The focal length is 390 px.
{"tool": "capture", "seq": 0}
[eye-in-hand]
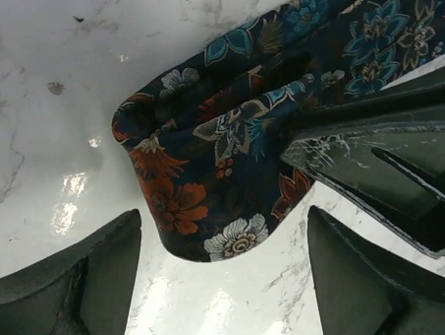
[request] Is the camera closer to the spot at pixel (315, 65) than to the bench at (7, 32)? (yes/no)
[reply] No
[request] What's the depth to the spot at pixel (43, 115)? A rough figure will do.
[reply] Approx. 14 centimeters
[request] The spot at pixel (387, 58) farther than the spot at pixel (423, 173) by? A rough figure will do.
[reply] Approx. 7 centimeters
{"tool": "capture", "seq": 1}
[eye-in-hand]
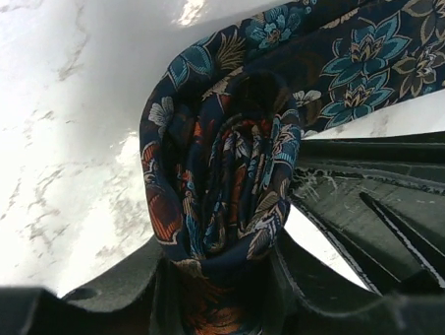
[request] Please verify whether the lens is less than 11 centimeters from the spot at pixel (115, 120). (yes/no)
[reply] No
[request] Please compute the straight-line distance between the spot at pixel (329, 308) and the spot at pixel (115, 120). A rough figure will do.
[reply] Approx. 13 centimeters
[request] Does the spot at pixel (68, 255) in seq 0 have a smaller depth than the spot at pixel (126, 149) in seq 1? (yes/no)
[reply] Yes
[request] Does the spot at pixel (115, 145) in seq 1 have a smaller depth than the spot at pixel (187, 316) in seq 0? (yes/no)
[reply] Yes
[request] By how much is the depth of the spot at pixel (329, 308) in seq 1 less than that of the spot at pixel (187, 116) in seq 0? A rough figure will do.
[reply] 8 centimeters
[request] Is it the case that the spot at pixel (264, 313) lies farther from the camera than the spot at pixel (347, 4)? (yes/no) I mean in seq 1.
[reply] No
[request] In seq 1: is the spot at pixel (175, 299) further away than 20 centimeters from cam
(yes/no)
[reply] No
